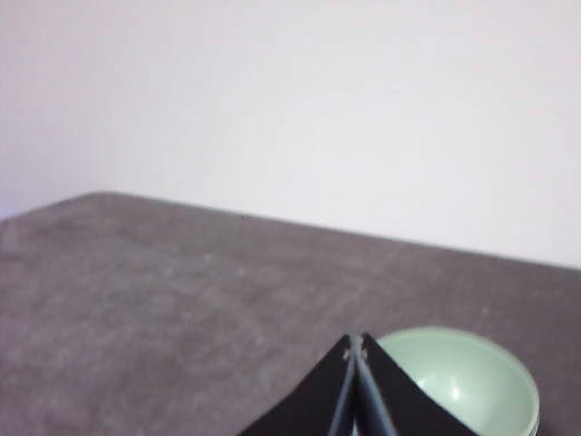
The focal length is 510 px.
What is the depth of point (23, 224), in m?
0.864
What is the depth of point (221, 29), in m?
0.792
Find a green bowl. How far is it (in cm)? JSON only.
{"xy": [461, 369], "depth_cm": 41.5}
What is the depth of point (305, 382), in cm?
10.2
